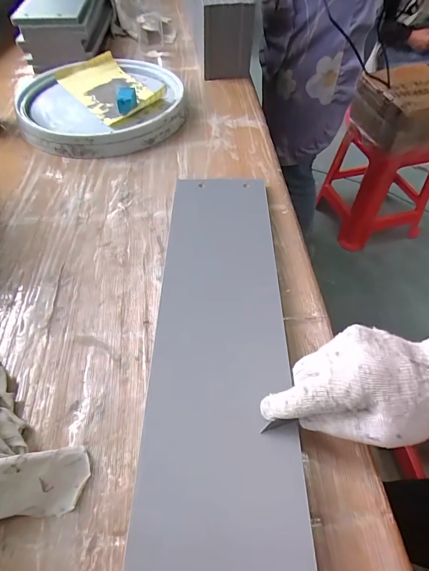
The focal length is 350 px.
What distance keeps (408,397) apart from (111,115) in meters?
0.632

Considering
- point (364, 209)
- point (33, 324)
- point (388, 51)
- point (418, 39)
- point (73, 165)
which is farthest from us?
point (388, 51)

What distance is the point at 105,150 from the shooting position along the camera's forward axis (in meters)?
0.568

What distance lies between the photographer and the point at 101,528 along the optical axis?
0.271m

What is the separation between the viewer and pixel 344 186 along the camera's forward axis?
71.68 inches

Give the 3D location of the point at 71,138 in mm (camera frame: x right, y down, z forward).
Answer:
(-228, -234, 561)

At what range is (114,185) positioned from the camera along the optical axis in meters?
0.537

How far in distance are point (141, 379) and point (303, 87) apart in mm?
909

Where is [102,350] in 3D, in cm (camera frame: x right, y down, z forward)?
(-11.6, 6.7, 36.4)

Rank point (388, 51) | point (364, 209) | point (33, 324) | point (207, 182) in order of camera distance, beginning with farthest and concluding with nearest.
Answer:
point (388, 51), point (364, 209), point (207, 182), point (33, 324)

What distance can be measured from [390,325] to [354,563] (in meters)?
1.778

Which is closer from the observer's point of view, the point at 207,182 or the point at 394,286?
the point at 207,182

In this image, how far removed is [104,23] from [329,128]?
2.415 feet

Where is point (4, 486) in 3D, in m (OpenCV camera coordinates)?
(-0.155, 0.149, 0.261)

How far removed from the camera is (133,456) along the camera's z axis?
0.300 meters

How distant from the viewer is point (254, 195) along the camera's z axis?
0.520 m

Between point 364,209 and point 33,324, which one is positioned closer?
point 33,324

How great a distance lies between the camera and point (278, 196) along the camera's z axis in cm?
51.6

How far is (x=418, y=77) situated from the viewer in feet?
4.244

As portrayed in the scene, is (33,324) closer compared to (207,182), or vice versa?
(33,324)

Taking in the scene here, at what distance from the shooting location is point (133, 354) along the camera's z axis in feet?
1.183

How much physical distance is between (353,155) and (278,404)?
1677 millimetres

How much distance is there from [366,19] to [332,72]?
0.122m
